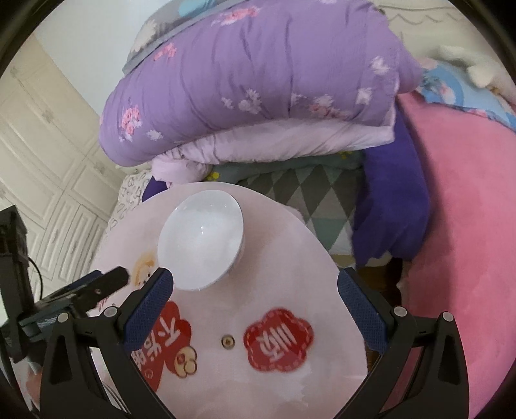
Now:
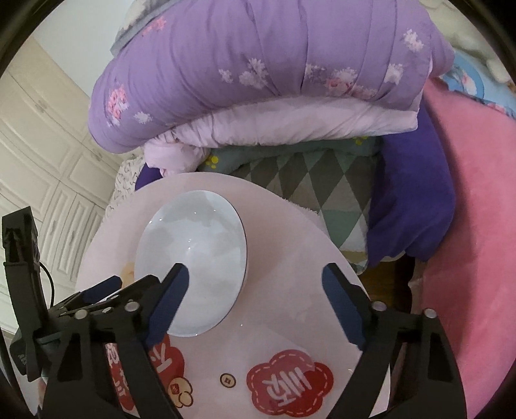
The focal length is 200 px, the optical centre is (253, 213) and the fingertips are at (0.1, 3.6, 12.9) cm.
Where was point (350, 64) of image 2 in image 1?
[327, 92]
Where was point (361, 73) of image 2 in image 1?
[336, 98]
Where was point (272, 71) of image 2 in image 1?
[264, 99]
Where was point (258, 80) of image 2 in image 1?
[254, 106]
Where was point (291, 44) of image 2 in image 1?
[280, 77]
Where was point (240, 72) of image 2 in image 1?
[239, 100]
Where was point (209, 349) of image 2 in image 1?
[213, 315]
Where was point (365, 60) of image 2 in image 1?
[339, 87]
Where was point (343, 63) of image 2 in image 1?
[321, 91]
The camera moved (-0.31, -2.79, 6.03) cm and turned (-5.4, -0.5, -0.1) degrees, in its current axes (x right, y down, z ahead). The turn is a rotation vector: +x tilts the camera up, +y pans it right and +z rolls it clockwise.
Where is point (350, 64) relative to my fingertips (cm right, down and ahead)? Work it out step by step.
Same point in image 1: (327, 92)
Lens distortion: too large to triangulate
Depth by eye ≈ 17.7 cm
Right of the camera ≈ 12.3 cm
Down from the camera ≈ -18.8 cm
Offset = (right, down, depth) - fingertips = (12.3, -18.8, 17.7) - (0.1, 3.6, 12.9) = (12.2, -22.4, 4.8) cm
Between the fingers? no
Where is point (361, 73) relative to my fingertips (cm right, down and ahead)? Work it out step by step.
Same point in image 1: (336, 98)
Lens distortion: too large to triangulate
Depth by eye ≈ 18.3 cm
Right of the camera ≈ 14.1 cm
Down from the camera ≈ -18.3 cm
Offset = (right, down, depth) - fingertips = (14.1, -18.3, 18.3) - (0.1, 3.6, 12.9) = (14.0, -21.9, 5.4) cm
Between the fingers? no
